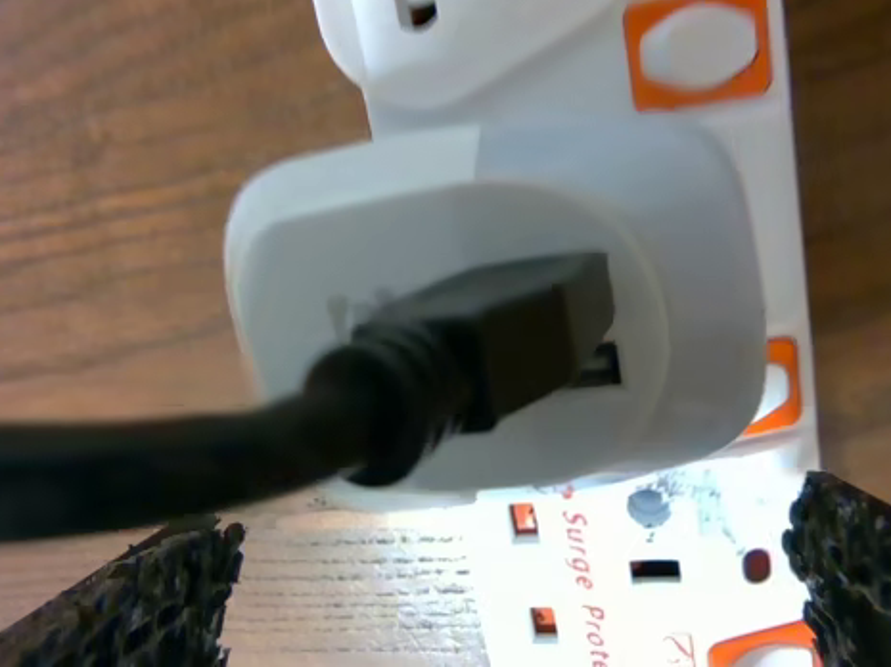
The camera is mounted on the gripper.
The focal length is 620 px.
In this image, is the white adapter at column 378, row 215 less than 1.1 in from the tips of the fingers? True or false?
false
